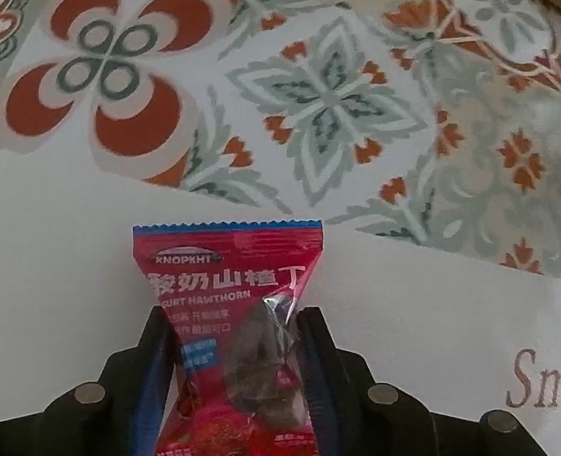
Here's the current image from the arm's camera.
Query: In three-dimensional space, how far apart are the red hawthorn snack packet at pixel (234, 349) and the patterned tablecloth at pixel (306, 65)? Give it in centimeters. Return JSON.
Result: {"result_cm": 11.4}
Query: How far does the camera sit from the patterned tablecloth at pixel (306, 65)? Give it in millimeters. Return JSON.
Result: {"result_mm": 155}
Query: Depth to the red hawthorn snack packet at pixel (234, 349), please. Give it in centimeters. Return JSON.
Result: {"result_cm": 9.8}
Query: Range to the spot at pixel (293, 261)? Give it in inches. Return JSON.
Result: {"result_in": 4.4}
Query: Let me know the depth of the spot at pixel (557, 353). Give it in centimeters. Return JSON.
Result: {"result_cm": 14.1}
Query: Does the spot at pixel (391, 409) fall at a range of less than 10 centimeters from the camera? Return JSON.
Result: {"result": true}
